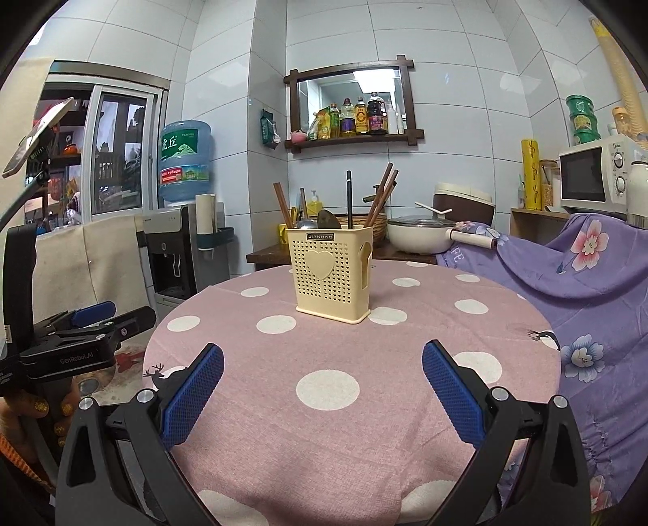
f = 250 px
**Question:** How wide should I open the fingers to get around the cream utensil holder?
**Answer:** 5.5 inches.

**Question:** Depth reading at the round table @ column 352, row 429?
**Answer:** 7.7 inches.

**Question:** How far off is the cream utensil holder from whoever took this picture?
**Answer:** 15.9 inches.

